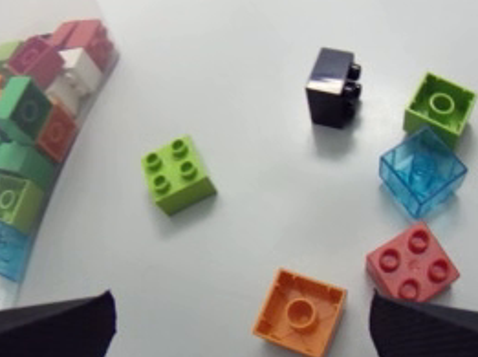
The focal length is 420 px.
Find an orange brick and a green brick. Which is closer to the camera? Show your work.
Orange brick: pixel (297, 321), depth ~ 17.8 cm
Green brick: pixel (174, 167), depth ~ 22.0 cm
Comparison: 17.8 < 22.0
Closer to the camera: orange brick
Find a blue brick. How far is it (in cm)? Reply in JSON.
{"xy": [423, 171], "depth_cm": 18.2}
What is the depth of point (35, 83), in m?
0.227
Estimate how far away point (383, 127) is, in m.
0.221
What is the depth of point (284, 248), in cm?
20.6
